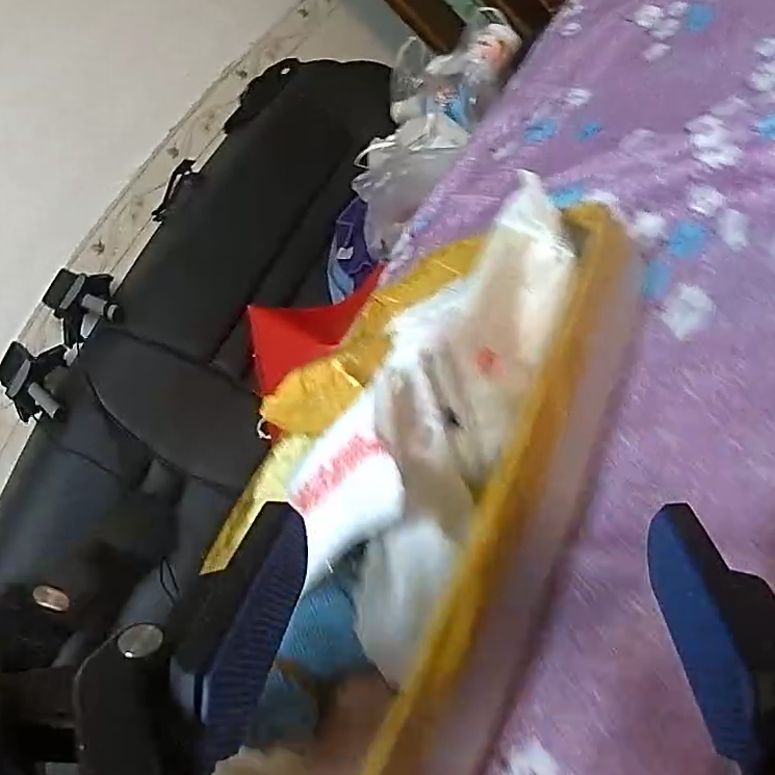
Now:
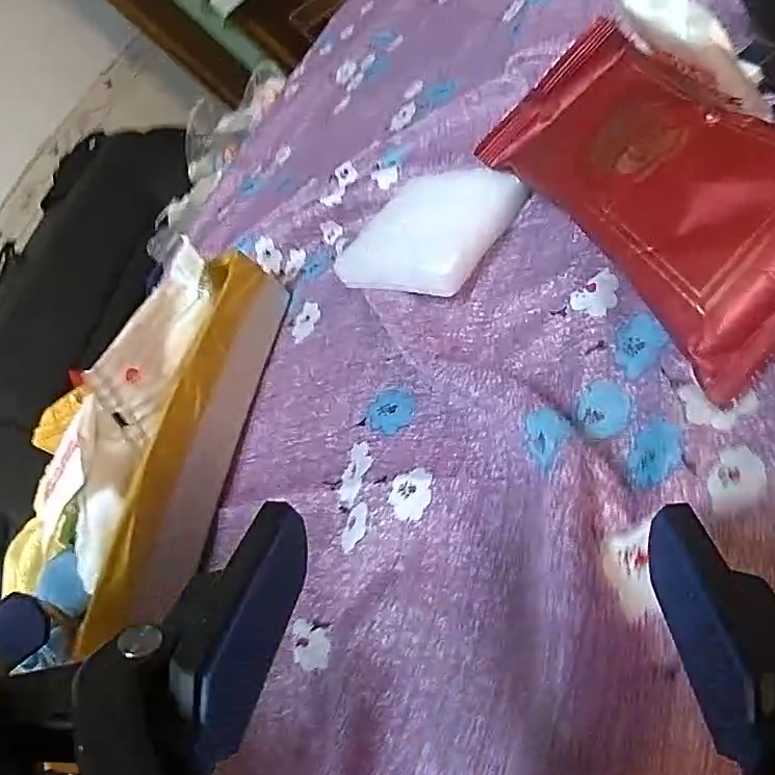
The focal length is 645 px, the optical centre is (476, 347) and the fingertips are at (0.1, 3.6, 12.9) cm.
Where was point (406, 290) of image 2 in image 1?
out of view
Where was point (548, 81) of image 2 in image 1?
out of view
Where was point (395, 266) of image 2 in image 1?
out of view
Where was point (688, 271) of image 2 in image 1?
out of view
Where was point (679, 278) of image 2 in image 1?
out of view
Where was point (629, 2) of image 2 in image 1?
out of view
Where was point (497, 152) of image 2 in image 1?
out of view
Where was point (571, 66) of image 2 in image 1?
out of view
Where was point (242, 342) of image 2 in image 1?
[608, 327]
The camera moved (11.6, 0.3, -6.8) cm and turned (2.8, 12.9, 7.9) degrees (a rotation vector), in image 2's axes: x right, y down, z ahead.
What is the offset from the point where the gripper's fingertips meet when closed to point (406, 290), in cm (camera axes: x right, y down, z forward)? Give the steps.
Same point in image 1: out of view, so can't triangulate
Depth by eye ~ 26.7 cm
Right of the camera = (x - centre x) * depth / focal length = (406 - 476) * 26.7 / 645 = -2.9 cm
Down from the camera = (y - centre y) * depth / focal length = (290 - 347) * 26.7 / 645 = -2.4 cm
From the fingertips = (right, down, depth) - fingertips = (-2.9, -2.4, 26.7) - (0.1, 3.6, 12.9) = (-3.0, -6.0, 13.8) cm
Between the fingers? no
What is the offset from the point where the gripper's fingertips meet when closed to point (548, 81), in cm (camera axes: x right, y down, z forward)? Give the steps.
Same point in image 1: out of view, so can't triangulate
Depth by eye ~ 25.8 cm
Right of the camera ~ 3.1 cm
Down from the camera ~ -11.4 cm
From the fingertips = (right, down, depth) - fingertips = (3.1, -11.4, 25.8) - (0.1, 3.6, 12.9) = (3.0, -15.0, 12.9) cm
Between the fingers? no
